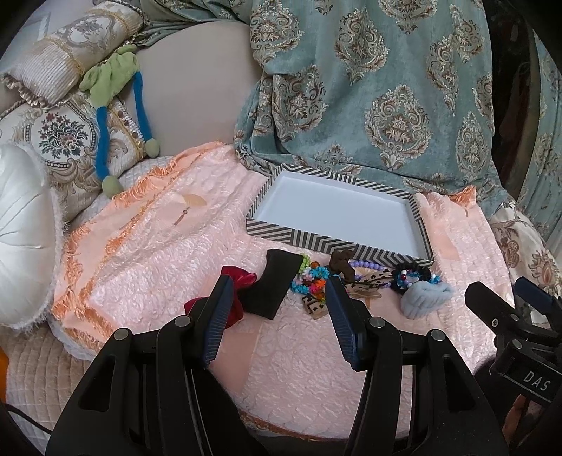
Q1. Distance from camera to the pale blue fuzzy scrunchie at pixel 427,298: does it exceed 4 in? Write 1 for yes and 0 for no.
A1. 1

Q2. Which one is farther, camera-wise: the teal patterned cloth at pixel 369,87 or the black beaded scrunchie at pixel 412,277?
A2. the teal patterned cloth

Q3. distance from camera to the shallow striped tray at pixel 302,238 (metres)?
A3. approx. 0.333 m

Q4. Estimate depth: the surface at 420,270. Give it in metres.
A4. approx. 0.290 m

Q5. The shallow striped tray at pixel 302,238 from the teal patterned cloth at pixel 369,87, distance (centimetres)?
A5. approx. 49.3 cm

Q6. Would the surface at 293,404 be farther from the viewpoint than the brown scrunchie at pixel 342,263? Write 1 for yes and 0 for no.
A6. 0

